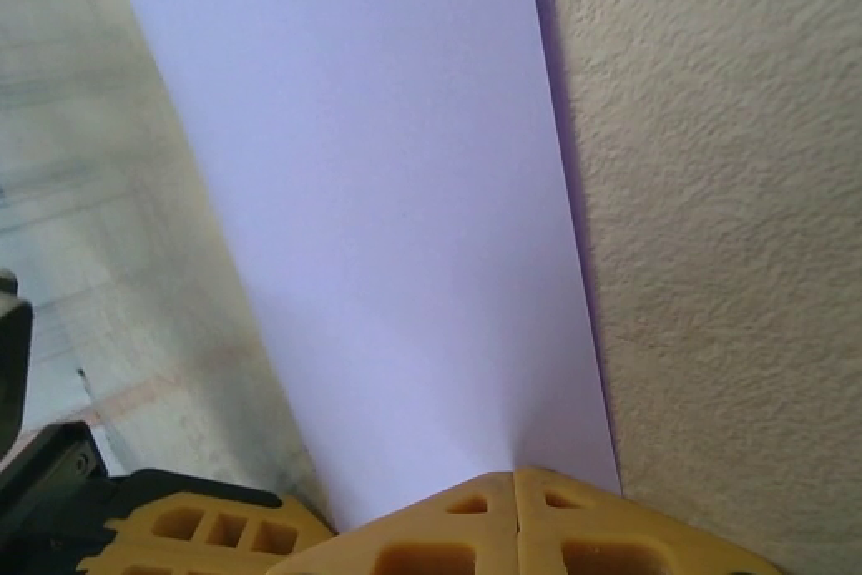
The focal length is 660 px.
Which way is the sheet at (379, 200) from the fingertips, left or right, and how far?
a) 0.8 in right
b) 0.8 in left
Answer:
b
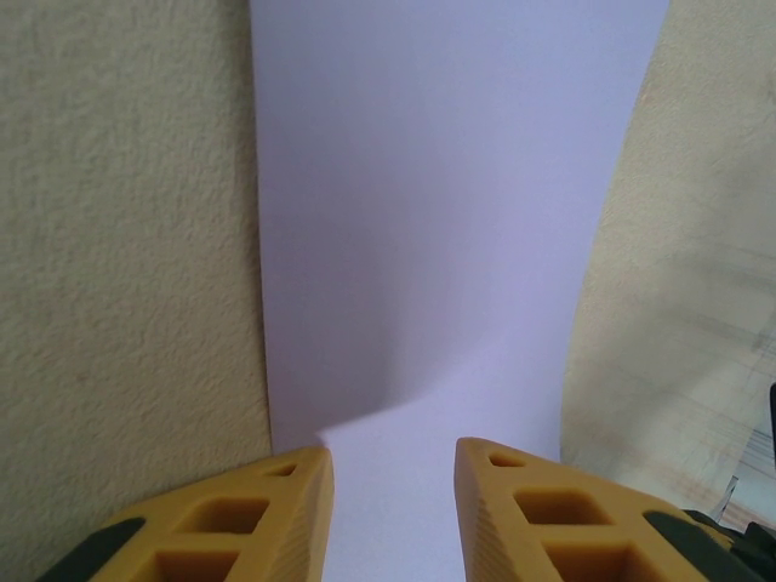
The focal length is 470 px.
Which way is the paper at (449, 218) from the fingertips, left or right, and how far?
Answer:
0.5 in right
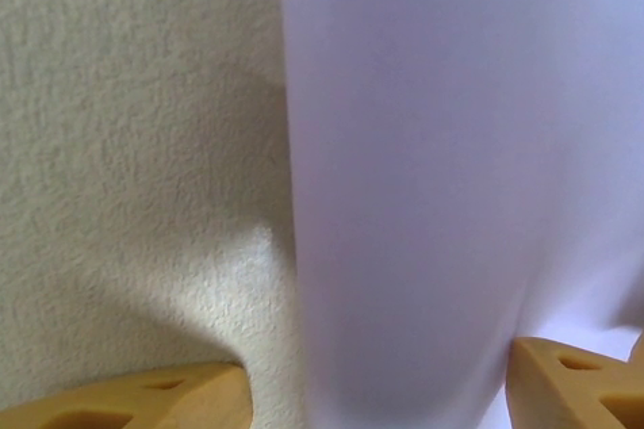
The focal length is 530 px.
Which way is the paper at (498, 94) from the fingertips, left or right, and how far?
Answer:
0.7 in right
